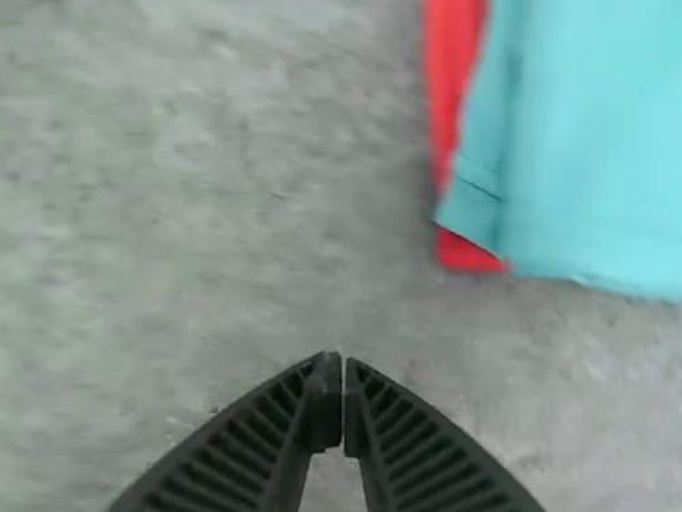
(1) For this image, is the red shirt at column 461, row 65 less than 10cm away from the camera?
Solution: no
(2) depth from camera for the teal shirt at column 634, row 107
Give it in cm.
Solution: around 21.8cm
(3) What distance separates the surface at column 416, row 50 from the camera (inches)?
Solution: around 9.7in
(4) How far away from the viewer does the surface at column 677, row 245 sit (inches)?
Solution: around 8.7in
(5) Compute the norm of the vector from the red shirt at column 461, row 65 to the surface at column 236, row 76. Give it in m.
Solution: around 0.084m
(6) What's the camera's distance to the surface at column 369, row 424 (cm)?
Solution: around 11.0cm
